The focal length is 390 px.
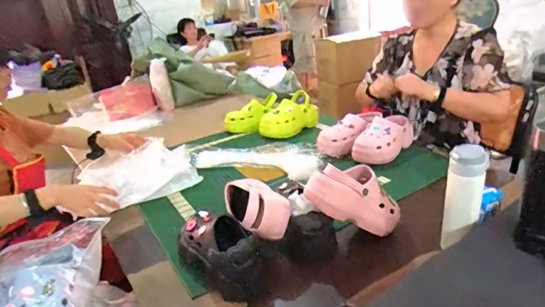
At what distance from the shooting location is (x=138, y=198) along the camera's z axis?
1.054m

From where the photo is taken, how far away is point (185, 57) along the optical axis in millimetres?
1982

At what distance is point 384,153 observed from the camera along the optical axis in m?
1.184

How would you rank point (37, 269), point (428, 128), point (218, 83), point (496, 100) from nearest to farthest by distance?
point (37, 269) → point (496, 100) → point (428, 128) → point (218, 83)

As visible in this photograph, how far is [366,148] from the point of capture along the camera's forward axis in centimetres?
116.8

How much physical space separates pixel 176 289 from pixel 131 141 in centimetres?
64.8

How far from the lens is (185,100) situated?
6.730 feet

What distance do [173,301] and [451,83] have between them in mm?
1061

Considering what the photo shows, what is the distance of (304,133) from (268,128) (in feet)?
0.459

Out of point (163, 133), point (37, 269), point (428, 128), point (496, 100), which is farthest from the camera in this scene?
point (163, 133)

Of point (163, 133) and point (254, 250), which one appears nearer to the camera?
point (254, 250)

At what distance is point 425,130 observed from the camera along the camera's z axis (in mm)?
1376

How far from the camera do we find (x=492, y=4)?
2220mm

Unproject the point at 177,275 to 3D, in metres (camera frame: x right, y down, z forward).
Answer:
(-0.197, 0.254, 0.800)

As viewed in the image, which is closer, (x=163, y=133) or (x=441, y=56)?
(x=441, y=56)

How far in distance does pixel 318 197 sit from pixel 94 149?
838 millimetres

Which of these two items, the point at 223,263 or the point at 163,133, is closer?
the point at 223,263

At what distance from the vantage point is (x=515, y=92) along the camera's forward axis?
4.447 ft

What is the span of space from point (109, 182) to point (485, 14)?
222.1 cm

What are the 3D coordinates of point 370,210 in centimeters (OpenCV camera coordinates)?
(19.7, 11.5, 77.7)

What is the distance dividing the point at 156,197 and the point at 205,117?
2.900 feet

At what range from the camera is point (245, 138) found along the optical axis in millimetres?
1498

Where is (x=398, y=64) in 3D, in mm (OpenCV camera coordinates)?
(471, -332, 1448)
